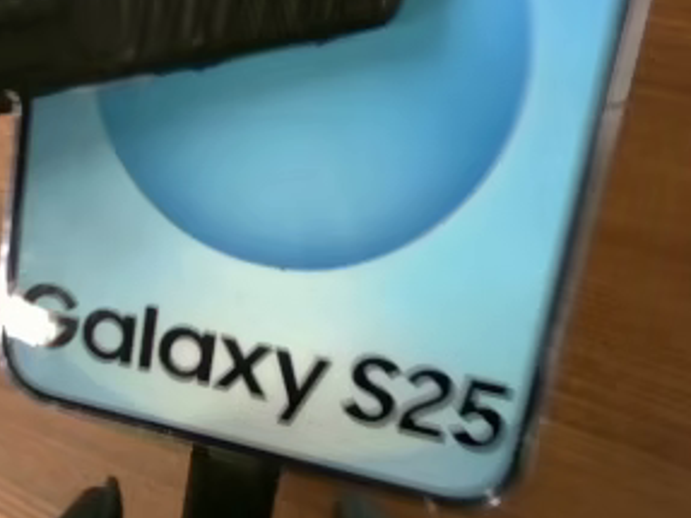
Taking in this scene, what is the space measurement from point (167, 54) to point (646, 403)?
0.256 meters

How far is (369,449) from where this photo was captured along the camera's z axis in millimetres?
95

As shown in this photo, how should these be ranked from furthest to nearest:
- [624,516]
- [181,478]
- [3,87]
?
[181,478]
[624,516]
[3,87]

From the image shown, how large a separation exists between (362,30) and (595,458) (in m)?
0.243

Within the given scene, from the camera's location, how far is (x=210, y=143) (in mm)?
95

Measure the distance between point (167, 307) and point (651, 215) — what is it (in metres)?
0.246

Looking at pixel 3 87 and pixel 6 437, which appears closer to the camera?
pixel 3 87

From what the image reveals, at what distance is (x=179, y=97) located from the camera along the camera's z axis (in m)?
0.094

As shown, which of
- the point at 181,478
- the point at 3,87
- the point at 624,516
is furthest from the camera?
the point at 181,478

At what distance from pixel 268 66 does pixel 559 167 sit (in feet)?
0.115

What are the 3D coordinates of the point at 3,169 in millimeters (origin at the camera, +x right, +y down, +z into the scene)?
(-166, -43, 358)

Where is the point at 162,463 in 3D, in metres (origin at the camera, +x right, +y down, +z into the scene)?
(-0.078, 0.086, 0.323)

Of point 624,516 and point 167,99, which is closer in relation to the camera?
point 167,99

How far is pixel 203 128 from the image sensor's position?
9.5 centimetres

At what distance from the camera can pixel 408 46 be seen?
92 millimetres

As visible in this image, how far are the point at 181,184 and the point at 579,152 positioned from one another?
0.150 ft

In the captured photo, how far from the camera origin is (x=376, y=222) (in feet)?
0.309

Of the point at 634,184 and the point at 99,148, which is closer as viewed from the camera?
the point at 99,148

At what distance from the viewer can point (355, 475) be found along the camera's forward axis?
0.321ft

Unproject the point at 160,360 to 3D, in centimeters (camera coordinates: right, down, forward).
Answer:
(-2.4, 1.3, 9.8)

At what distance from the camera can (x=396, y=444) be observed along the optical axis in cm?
9.6

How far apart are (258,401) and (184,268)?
0.062ft

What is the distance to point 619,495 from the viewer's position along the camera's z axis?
0.960 ft
